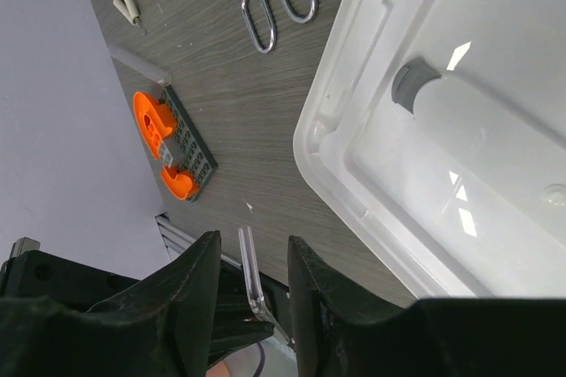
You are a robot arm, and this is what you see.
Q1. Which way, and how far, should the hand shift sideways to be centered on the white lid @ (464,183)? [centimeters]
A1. right: 12

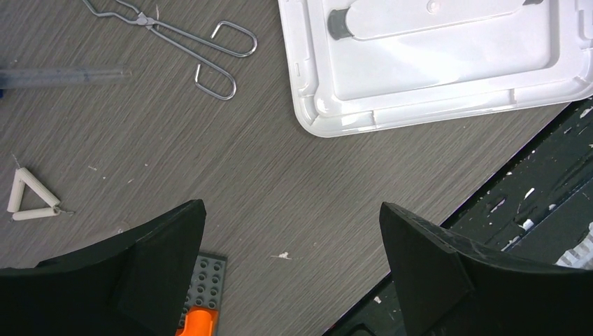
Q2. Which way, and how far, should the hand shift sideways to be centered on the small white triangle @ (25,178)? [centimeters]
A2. left: 31

